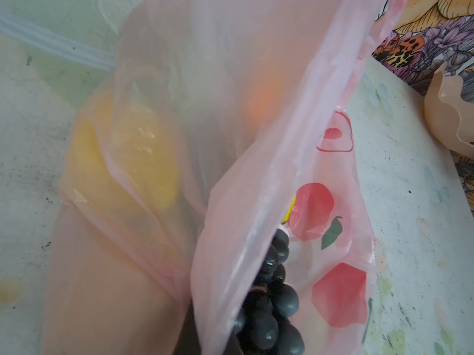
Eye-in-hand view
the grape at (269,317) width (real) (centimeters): 2
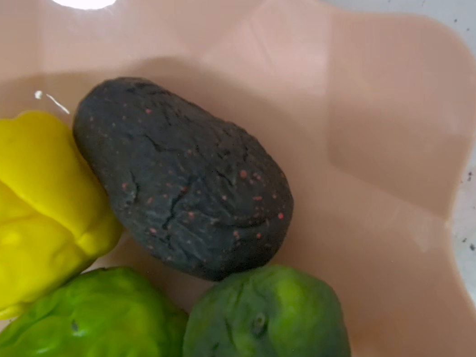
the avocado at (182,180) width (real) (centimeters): 5
